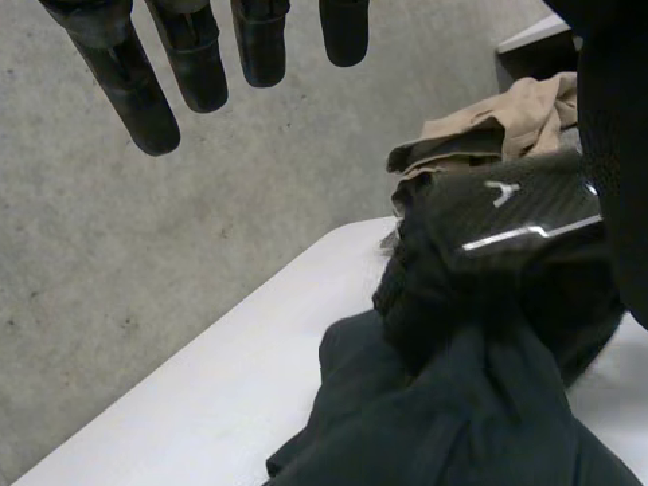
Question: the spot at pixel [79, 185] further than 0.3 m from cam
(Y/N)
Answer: Y

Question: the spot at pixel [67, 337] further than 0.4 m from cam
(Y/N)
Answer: Y

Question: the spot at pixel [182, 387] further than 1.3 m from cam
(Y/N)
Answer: N

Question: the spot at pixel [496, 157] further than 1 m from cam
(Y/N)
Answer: N

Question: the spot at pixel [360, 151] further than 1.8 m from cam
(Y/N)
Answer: N

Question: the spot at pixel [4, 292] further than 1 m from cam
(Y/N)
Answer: N

